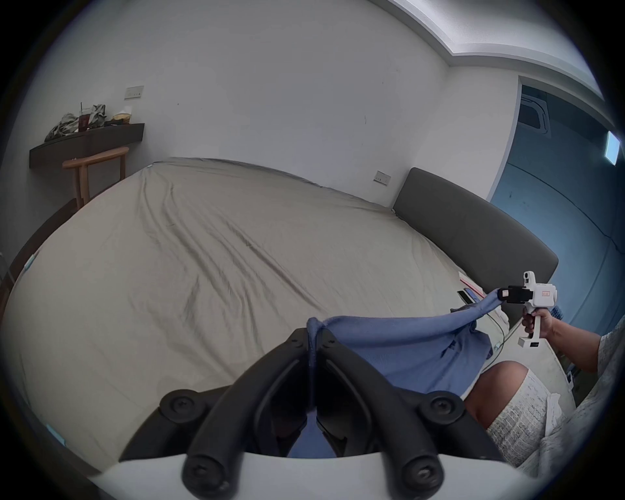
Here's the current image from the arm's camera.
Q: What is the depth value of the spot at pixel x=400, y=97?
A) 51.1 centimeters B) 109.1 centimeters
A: B
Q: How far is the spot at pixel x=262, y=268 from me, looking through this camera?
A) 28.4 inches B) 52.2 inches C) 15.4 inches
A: C
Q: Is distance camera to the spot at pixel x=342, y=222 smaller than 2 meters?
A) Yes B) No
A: A
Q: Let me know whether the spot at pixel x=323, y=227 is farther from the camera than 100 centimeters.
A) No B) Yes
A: A
